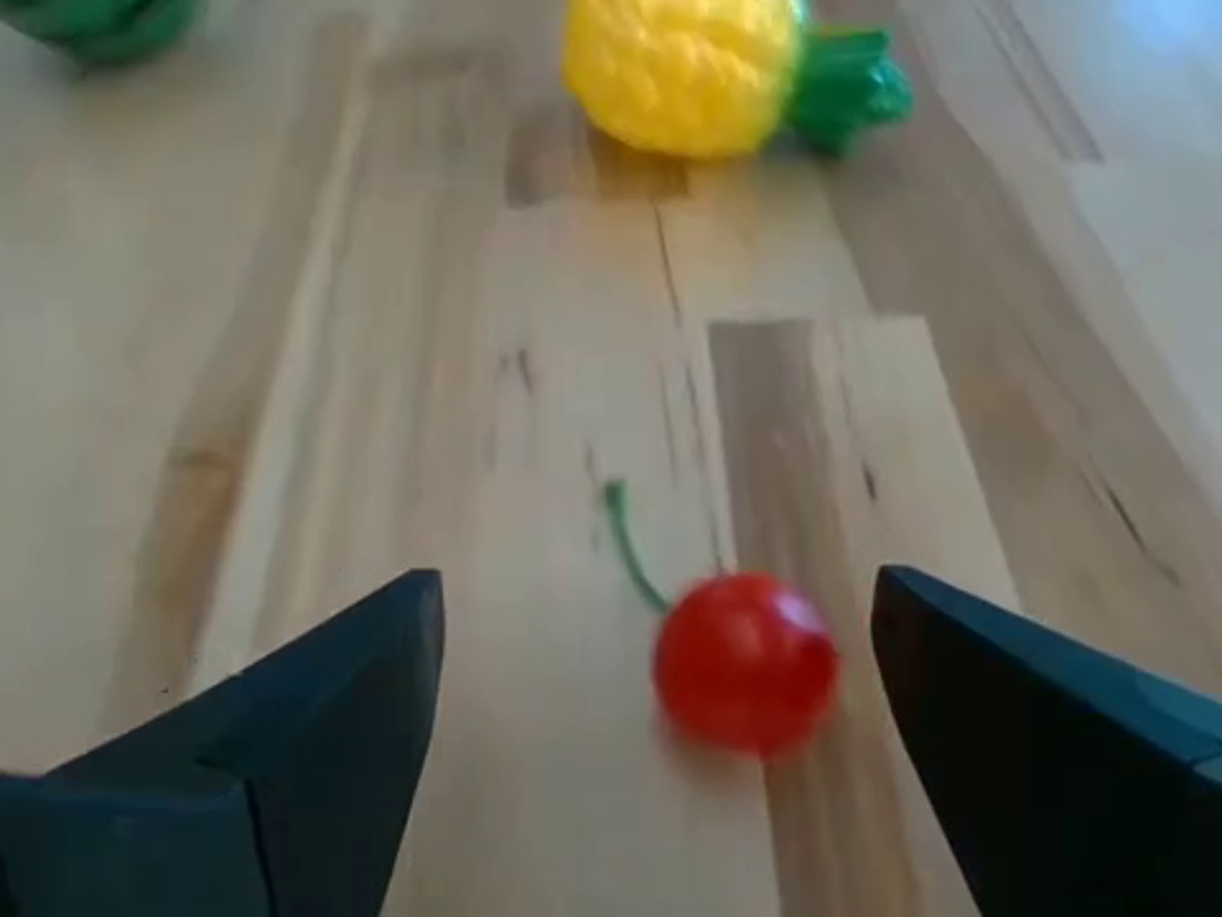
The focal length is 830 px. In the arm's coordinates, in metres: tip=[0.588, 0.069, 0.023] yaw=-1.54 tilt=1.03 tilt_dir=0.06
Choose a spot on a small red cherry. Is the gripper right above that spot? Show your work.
Small red cherry: pixel (742, 666)
Spot straight below the gripper: (664, 640)
Gap right in the picture ~ 0.011 m
Gap up in the picture ~ -0.006 m
Picture right, in the arm's axes = (cos(yaw), sin(yaw)) = (cos(-1.54), sin(-1.54)) = (0.031, -1.000)
Picture up, in the arm's axes = (-sin(yaw), cos(yaw)) = (1.000, 0.031)
Move = gap right * picture right + gap up * picture up = 0.011 * (0.031, -1.000) + (-0.006) * (1.000, 0.031) = (-0.006, -0.011) m
Goal = tip + move = (0.588, 0.069) + (-0.006, -0.011) = (0.582, 0.058) m
Length of the move = sqrt((-0.006)**2 + (-0.011)**2) = 0.013 m
Lined up (within 0.02 m)? 0.013 < 0.02, so yes
